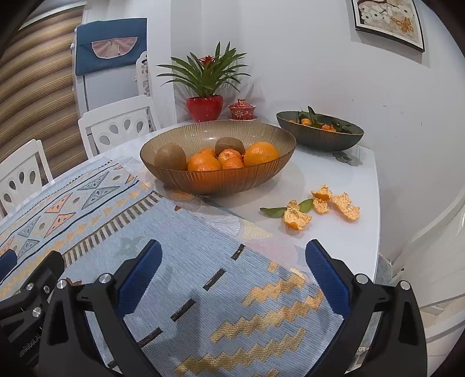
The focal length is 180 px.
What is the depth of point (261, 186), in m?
0.301
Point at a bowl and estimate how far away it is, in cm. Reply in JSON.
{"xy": [196, 136], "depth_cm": 39.7}
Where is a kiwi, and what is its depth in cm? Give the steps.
Location: (225, 143)
Edges: (215, 146), (243, 145)
Size in the image = √((243 - 215)² + (146 - 145)²) = 28 px
Actual size ≈ 5.7 cm
Distance from the camera = focal length × actual size / size in the image = 180 × 5.7 / 28 = 36.6 cm
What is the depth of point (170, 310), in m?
0.120
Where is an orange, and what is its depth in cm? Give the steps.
Location: (260, 152)
Edges: (244, 156), (275, 148)
Size in the image = √((275 - 244)² + (156 - 148)²) = 32 px
Actual size ≈ 5.1 cm
Distance from the camera = focal length × actual size / size in the image = 180 × 5.1 / 32 = 28.7 cm
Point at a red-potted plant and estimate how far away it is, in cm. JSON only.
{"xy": [204, 75], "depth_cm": 57.2}
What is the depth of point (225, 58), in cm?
59.0
